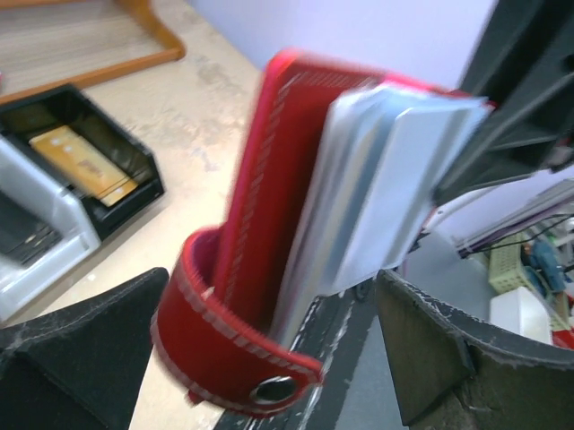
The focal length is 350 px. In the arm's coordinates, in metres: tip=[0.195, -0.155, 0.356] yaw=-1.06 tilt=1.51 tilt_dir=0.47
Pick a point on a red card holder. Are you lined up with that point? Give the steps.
Red card holder: pixel (224, 357)
Where the gripper would land if it went straight down: (272, 276)
Gap right in the image ≈ -0.028 m
Gap up in the image ≈ -0.045 m
Image right, in the arm's axes = (cos(yaw), sin(yaw)) = (cos(-1.06), sin(-1.06)) = (0.489, -0.872)
Image up, in the arm's axes = (-sin(yaw), cos(yaw)) = (0.872, 0.489)
Move = gap right * image right + gap up * image up = -0.028 * (0.489, -0.872) + (-0.045) * (0.872, 0.489) = (-0.053, 0.002) m
Goal = tip + move = (0.195, -0.155) + (-0.053, 0.002) = (0.142, -0.153) m
Length of the move = sqrt((-0.053)^2 + 0.002^2) = 0.053 m
Lined up (within 0.02 m)? 0.053 >= 0.02, so no
